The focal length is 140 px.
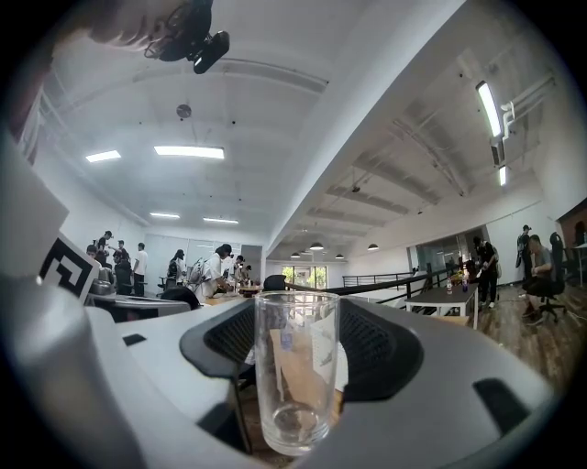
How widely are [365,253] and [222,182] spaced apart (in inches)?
298.71

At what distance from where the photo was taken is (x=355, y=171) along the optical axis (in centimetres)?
345.6

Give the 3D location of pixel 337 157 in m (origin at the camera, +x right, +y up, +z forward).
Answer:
(0.374, 0.698, 1.164)

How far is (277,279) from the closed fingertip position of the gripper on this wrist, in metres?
1.32

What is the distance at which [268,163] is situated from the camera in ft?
10.62

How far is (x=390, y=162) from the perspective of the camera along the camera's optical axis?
2.94 meters

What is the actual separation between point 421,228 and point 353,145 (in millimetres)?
6384

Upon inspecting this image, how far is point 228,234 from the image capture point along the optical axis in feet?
18.06

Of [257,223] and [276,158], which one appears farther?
[257,223]

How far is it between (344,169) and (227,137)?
2581 millimetres

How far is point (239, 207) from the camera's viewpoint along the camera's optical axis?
5425 millimetres

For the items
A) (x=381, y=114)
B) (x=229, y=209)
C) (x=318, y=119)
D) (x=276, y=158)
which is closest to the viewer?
(x=381, y=114)

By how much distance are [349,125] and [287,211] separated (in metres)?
2.09

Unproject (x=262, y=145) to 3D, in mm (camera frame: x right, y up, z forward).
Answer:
(-733, 1899, 2680)

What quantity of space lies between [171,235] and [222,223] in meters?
2.29

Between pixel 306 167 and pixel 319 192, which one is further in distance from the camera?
pixel 306 167

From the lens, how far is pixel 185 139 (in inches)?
87.22

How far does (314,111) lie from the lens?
178.1 centimetres

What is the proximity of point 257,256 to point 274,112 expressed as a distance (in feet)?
16.93

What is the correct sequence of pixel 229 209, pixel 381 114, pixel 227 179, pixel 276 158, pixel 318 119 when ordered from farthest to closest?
pixel 229 209, pixel 227 179, pixel 276 158, pixel 318 119, pixel 381 114

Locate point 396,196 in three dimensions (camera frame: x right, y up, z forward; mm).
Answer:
(3834, 1383, 4564)

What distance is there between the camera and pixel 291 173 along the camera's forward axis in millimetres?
2909

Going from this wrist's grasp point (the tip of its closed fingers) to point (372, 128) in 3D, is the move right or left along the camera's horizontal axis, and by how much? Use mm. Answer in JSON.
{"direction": "right", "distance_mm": 590}

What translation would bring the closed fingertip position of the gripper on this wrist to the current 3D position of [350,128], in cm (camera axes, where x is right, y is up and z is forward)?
(44.9, 90.1, 82.8)

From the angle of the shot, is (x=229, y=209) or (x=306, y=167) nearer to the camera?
(x=306, y=167)

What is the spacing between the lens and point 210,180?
3.72 m

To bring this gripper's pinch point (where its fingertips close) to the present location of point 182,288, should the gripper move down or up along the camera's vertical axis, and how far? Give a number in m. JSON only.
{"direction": "down", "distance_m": 0.321}
